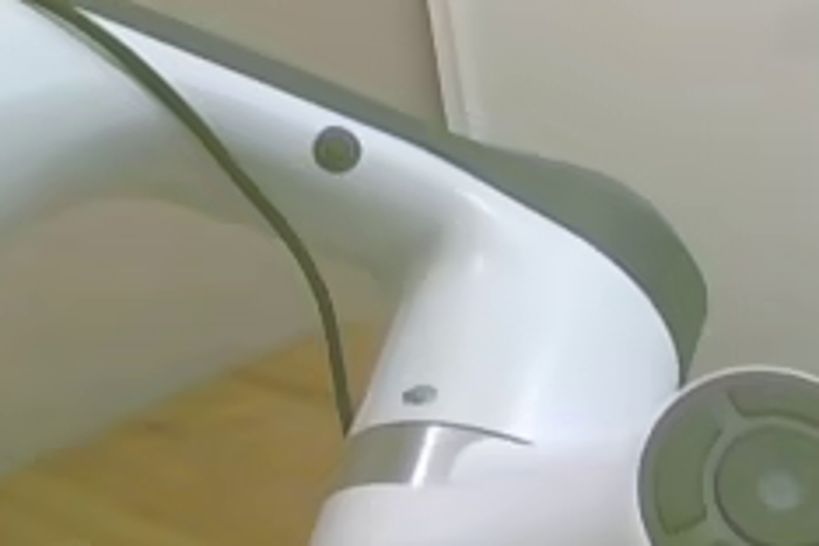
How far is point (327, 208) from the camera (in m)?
0.42
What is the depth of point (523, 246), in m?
0.42
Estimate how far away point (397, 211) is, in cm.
42.2
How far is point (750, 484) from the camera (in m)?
0.33
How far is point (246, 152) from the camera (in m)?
0.40
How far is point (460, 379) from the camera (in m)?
0.39
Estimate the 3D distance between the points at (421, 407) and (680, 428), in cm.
8.6
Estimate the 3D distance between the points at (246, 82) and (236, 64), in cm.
0.6
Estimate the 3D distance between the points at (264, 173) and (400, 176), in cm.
4.1
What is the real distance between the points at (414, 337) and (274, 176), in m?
0.06
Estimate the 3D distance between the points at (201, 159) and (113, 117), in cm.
3.6
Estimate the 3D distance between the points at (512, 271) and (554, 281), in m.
0.01
